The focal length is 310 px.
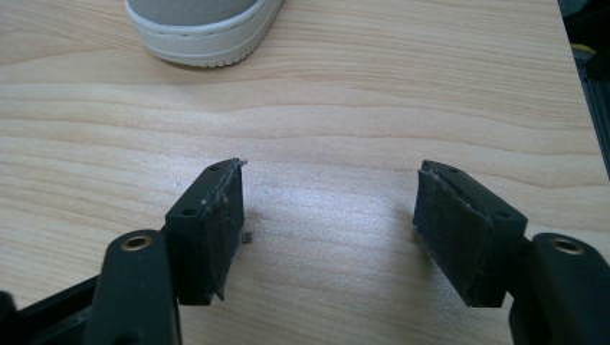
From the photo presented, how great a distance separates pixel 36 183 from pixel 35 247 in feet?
0.083

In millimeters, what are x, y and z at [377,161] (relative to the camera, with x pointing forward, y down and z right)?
(118, -4, 28)

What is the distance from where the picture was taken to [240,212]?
0.090m

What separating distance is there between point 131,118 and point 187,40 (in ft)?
0.128

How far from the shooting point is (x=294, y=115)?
0.422ft

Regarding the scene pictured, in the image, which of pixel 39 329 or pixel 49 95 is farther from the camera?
pixel 49 95

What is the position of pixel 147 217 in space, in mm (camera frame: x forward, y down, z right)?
(107, 16, -54)

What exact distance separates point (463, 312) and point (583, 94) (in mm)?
115

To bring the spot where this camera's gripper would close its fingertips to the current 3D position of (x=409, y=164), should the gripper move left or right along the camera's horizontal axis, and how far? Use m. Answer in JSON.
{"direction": "right", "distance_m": 0.031}

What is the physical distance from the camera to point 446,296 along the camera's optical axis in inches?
3.75

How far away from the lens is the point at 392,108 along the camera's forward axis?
131 millimetres

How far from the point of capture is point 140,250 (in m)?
0.055

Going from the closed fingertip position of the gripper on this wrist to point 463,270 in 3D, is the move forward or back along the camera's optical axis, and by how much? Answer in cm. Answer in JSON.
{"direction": "back", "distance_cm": 4.2}

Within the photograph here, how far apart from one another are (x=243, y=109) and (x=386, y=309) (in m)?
0.091

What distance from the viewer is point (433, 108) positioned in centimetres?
13.1

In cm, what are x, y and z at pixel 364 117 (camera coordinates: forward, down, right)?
(12.9, -2.3, 2.5)

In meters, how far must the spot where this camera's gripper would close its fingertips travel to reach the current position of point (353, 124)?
0.032

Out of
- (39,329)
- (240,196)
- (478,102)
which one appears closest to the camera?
(39,329)

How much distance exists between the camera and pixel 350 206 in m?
0.109

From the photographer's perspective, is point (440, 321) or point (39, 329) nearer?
point (39, 329)

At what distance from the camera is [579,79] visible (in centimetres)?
14.0

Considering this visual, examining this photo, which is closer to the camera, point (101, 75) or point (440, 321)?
point (440, 321)

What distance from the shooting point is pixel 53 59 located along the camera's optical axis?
0.144 meters

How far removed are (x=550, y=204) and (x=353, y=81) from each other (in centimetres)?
8.8

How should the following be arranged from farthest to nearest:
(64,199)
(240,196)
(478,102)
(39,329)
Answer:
(478,102)
(64,199)
(240,196)
(39,329)

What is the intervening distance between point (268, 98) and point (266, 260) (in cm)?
6.8

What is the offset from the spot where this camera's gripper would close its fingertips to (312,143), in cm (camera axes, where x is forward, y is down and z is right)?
(1.0, -1.8, -0.6)
